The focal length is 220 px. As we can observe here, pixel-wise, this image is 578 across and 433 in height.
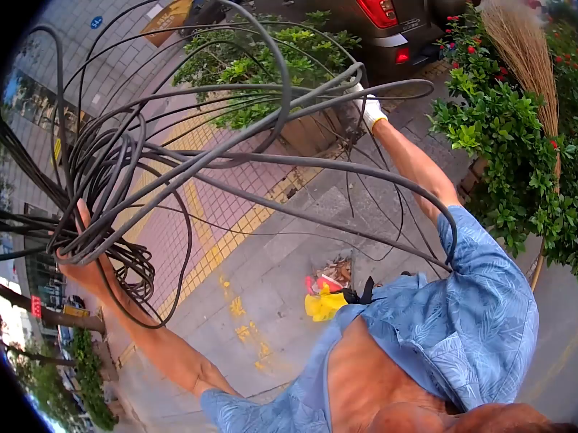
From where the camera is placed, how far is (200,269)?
7.439 ft

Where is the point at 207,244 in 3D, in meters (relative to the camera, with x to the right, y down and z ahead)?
(-0.900, 0.303, 2.304)

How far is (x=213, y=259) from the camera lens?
2.21 m

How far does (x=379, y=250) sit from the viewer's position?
1.50 m

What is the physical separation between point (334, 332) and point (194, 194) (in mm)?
2695

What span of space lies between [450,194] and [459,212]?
67 millimetres

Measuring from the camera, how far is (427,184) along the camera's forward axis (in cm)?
35.4

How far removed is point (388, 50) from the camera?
3.652ft

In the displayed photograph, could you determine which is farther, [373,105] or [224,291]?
[224,291]

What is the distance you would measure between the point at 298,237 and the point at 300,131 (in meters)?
0.90

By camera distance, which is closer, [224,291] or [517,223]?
[517,223]

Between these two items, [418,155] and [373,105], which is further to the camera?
[373,105]

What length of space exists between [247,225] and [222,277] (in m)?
0.59

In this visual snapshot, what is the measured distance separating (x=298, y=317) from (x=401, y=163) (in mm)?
1549

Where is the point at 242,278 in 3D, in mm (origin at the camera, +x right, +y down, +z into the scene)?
(-434, 565, 1963)

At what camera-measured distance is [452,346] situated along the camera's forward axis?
0.443 ft

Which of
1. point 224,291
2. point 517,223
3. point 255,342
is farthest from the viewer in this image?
point 224,291

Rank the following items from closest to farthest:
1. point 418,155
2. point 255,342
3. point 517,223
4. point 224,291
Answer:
point 418,155, point 517,223, point 255,342, point 224,291

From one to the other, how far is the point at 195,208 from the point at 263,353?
1.78 m

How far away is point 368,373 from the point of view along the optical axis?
0.20 metres

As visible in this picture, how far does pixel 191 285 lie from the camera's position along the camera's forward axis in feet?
7.55

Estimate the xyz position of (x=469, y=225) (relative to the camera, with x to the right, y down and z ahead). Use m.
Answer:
(0.256, 0.013, 0.240)

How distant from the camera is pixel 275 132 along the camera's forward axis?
15.5 centimetres
